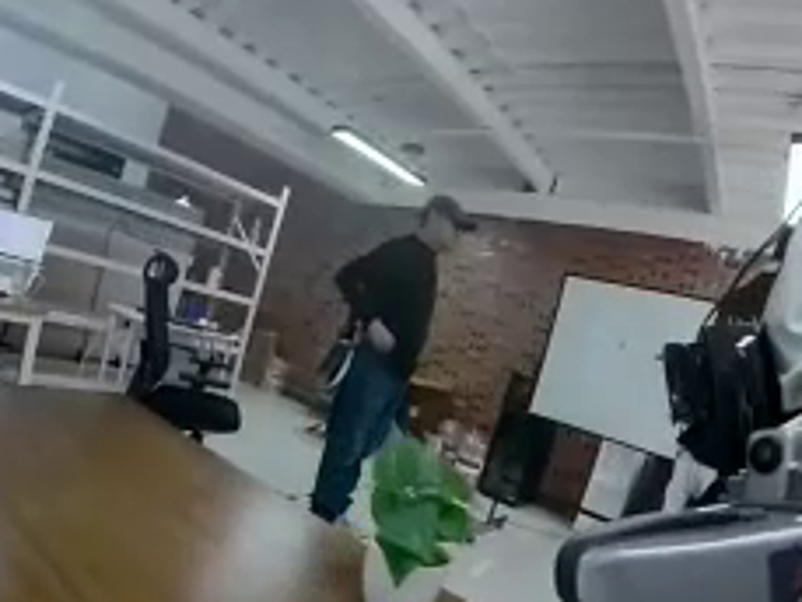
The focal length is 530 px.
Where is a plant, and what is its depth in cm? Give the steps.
Location: (422, 505)
Opposite edges: (372, 509), (467, 509)
Size in pixels = 467 − 372 = 95 px
Real size ≈ 9.8 cm
Distance from the camera = focal length × real size / size in pixels = 530 × 9.8 / 95 = 54.7 cm
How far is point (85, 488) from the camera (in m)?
0.68
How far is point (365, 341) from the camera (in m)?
2.42
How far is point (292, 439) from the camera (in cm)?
427.5
